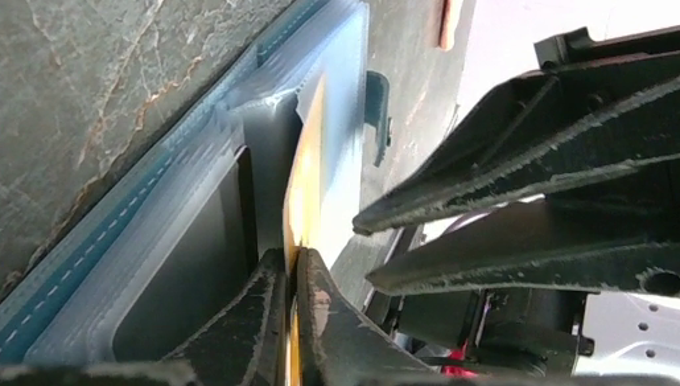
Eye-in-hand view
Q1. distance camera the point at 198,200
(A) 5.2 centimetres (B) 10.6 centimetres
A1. (B) 10.6 centimetres

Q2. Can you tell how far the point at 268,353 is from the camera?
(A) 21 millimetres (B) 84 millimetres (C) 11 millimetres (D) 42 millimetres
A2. (B) 84 millimetres

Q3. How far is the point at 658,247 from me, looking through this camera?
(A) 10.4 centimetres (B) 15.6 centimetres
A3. (B) 15.6 centimetres

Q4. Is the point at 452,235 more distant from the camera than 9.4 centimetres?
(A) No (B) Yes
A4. (B) Yes

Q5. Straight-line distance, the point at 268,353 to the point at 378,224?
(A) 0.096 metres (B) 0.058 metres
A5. (A) 0.096 metres

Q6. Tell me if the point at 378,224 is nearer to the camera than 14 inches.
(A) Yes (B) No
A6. (A) Yes

